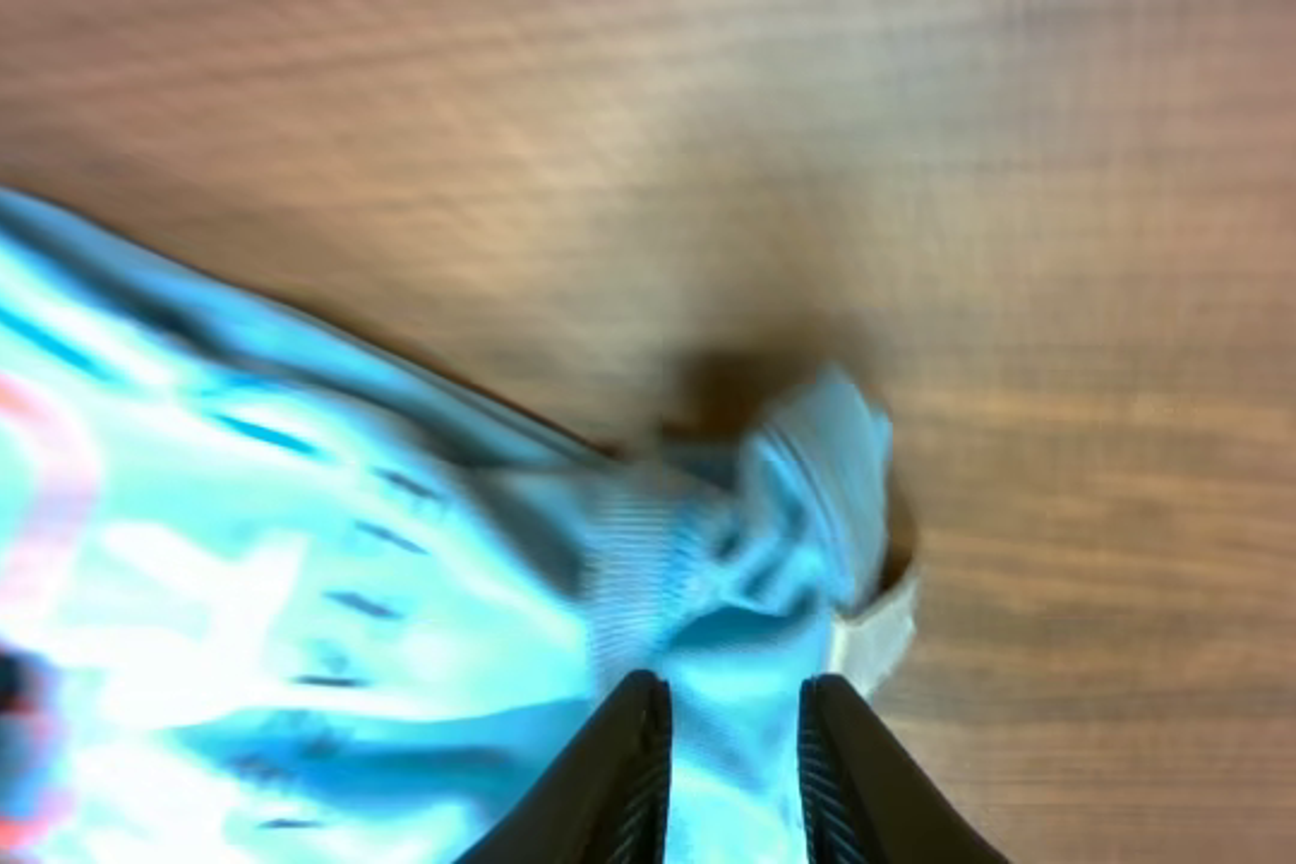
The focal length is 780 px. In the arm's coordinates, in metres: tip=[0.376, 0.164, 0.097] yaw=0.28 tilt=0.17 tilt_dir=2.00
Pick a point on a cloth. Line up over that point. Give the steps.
Cloth: at (332, 584)
Where the gripper would land: (741, 513)
Offset right in the image: about -0.110 m
Offset up in the image: about -0.035 m
Image right, in the arm's axes = (cos(yaw), sin(yaw)) = (cos(0.28), sin(0.28)) = (0.961, 0.276)
Image up, in the arm's axes = (-sin(yaw), cos(yaw)) = (-0.276, 0.961)
Move = offset right * image right + offset up * image up = -0.110 * (0.961, 0.276) + (-0.035) * (-0.276, 0.961) = (-0.096, -0.064) m
New position = tip + move = (0.376, 0.164) + (-0.096, -0.064) = (0.280, 0.100) m
Length of the move = sqrt((-0.096)^2 + (-0.064)^2) = 0.115 m
Lined up before the move (within 0.02 m)? 0.115 >= 0.02, so no
